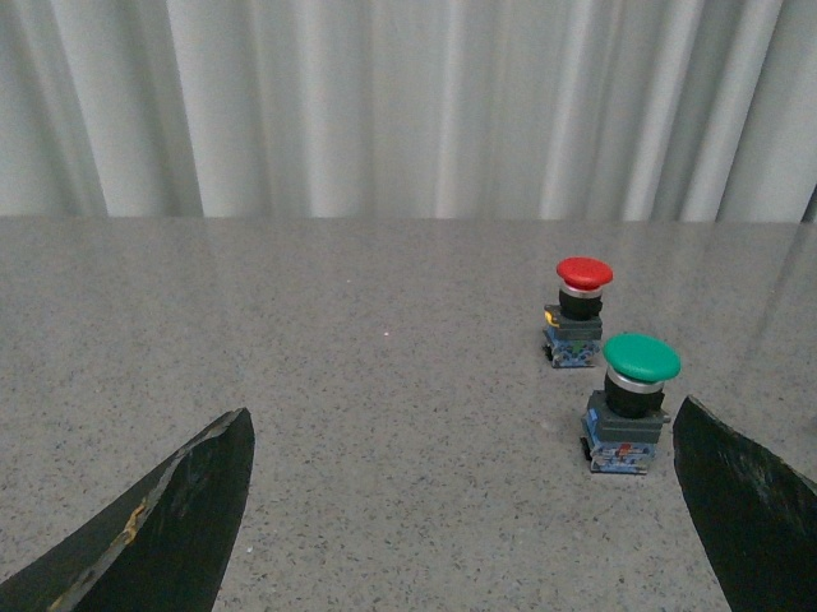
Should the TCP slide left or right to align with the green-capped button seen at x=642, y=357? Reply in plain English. From what I can see, right.
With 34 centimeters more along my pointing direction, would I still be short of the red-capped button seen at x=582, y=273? No.
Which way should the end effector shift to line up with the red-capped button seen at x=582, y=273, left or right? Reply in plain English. From what I can see, right.
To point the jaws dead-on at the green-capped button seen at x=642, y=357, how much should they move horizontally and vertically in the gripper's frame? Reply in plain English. Shift 11.3 centimeters right and 8.2 centimeters down.
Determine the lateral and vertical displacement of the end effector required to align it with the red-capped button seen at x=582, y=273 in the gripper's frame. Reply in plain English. Move 11.0 centimeters right and 7.9 centimeters down.
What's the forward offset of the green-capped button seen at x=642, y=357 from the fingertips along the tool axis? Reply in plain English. About 13.8 centimeters.
